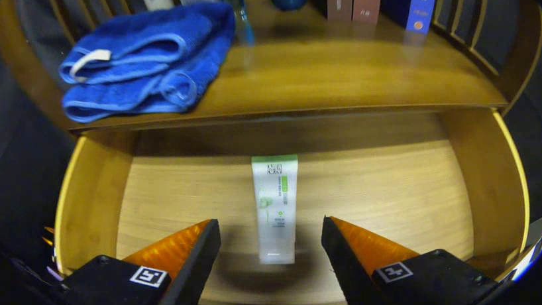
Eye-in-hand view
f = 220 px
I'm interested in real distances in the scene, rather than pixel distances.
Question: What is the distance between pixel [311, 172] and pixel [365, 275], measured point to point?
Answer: Straight line: 18.1 cm.

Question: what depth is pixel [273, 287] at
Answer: Its depth is about 18.8 cm.

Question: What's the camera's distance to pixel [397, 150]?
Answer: Approximately 25.1 cm.

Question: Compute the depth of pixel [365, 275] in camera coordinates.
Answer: About 7.3 cm.

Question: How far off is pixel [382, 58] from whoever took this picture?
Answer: Maybe 18.3 cm.

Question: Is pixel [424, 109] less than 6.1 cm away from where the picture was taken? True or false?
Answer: False

